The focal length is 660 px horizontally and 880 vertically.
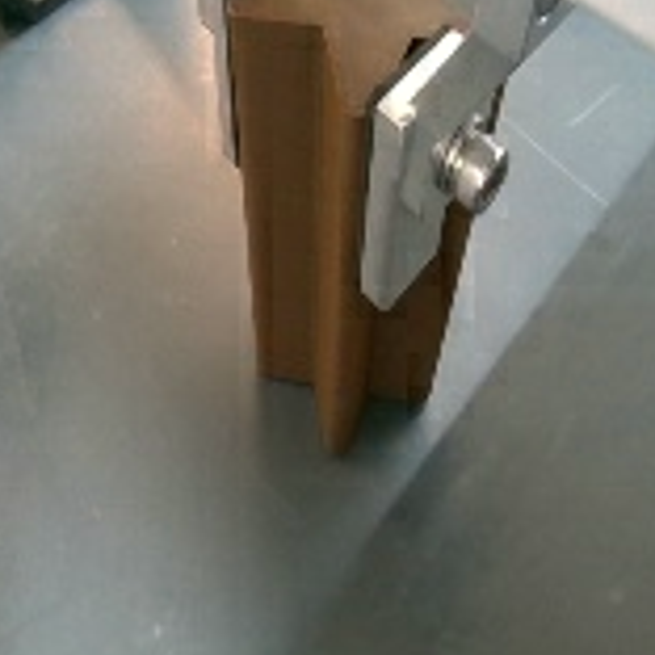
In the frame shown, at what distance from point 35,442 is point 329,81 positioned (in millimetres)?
128

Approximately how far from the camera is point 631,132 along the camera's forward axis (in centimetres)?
25.6

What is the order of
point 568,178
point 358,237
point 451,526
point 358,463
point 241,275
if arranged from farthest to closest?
point 568,178 > point 241,275 > point 358,463 > point 451,526 > point 358,237

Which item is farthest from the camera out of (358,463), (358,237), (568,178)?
(568,178)

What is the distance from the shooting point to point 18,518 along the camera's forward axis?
18.2cm

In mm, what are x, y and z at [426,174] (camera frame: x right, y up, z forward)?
(16, 19, 110)

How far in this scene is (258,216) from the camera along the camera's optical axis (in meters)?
0.150

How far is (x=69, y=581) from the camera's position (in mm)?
177

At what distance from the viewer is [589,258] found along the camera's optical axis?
0.212 m

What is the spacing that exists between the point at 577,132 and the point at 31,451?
0.211 meters

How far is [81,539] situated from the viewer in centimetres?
18.1

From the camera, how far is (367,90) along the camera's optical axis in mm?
112

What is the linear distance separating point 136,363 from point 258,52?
10.5 cm

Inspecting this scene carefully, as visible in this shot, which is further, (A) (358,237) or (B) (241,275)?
(B) (241,275)

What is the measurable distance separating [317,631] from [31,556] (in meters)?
0.081

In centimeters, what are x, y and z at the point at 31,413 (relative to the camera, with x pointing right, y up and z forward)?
(-9.0, -2.0, 19.5)

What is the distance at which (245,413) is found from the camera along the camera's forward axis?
200mm

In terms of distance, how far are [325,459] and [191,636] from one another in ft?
0.174

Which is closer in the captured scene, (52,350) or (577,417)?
(577,417)

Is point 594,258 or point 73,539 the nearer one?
point 73,539

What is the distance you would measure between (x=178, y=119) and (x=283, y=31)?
0.134 m

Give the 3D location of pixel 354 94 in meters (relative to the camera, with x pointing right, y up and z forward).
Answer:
(0.005, 0.030, 0.112)

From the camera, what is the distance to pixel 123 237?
0.730 ft
